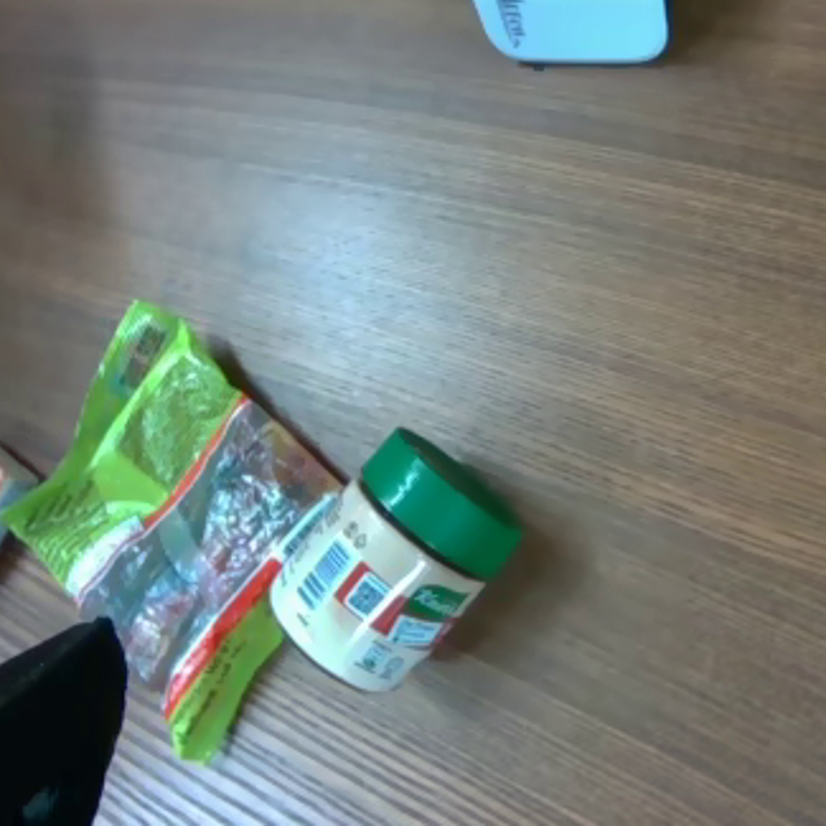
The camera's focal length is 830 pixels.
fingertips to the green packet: 13 in
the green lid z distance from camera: 12 in
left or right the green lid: left
